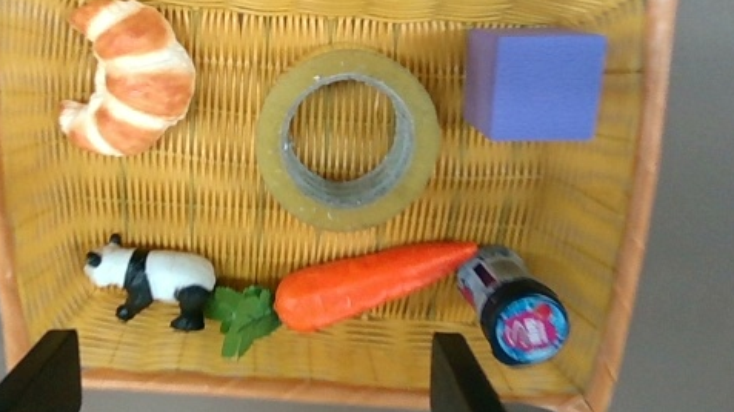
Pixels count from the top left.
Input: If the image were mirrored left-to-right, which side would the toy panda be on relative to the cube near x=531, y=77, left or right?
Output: right
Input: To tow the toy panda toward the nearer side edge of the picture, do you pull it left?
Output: yes
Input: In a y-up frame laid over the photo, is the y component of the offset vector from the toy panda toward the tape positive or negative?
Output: positive
